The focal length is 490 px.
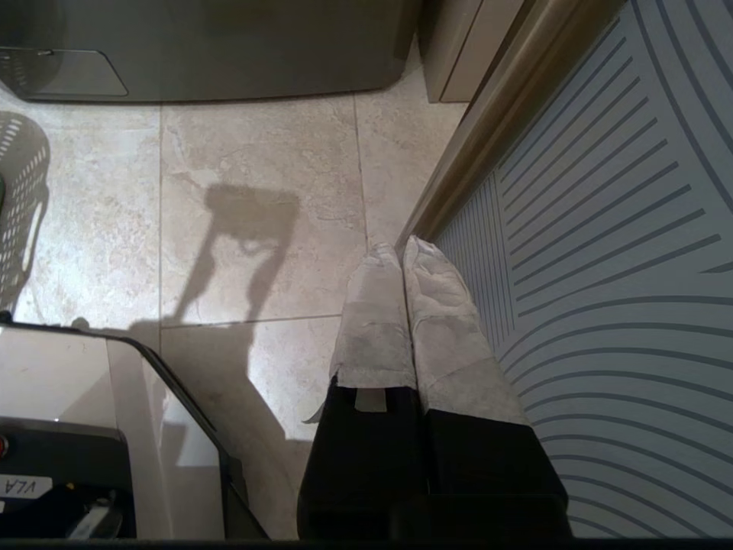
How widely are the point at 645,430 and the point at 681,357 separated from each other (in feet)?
0.140

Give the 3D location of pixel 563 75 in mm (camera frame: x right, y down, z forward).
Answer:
(104, -106, 262)

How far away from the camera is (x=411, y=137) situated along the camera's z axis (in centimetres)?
84.1

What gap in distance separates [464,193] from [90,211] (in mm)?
626

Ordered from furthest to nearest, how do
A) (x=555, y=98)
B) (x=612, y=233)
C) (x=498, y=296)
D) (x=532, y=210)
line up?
(x=498, y=296) → (x=532, y=210) → (x=555, y=98) → (x=612, y=233)

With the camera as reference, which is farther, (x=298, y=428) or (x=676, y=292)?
(x=298, y=428)

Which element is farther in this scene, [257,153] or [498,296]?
[257,153]

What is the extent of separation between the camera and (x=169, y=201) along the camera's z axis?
2.554ft

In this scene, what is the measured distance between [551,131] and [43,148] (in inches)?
31.83

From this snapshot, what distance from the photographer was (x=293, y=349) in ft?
2.448

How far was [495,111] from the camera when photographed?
0.303 metres

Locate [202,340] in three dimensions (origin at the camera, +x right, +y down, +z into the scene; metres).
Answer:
(-0.249, 0.098, 0.737)

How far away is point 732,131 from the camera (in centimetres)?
16.5

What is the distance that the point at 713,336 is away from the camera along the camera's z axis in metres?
0.178

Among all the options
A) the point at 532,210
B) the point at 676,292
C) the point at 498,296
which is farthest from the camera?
the point at 498,296

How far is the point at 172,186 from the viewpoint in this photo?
784 mm

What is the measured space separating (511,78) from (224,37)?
0.521 meters

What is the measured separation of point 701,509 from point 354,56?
2.334 feet

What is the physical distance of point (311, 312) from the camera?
2.498 ft

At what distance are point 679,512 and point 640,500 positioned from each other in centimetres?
2.2

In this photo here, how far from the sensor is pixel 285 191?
80.0 centimetres

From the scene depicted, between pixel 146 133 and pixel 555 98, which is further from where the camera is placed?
pixel 146 133

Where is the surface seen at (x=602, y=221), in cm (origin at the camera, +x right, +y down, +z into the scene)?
(11.3, -2.6, 23.7)
